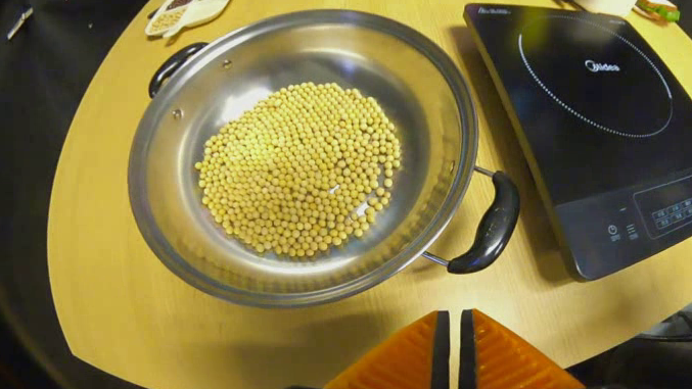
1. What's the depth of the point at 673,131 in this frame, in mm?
The point at 673,131 sits 197mm from the camera.
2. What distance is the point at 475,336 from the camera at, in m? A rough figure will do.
The estimated depth of the point at 475,336 from the camera is 0.11m.
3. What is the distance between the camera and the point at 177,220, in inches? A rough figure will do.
From where the picture was taken, the point at 177,220 is about 9in away.
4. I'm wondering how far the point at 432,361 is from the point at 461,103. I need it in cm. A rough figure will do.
Measured point to point, the point at 461,103 and the point at 432,361 are 19cm apart.
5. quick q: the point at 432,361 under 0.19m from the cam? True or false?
true
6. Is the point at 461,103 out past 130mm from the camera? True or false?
true
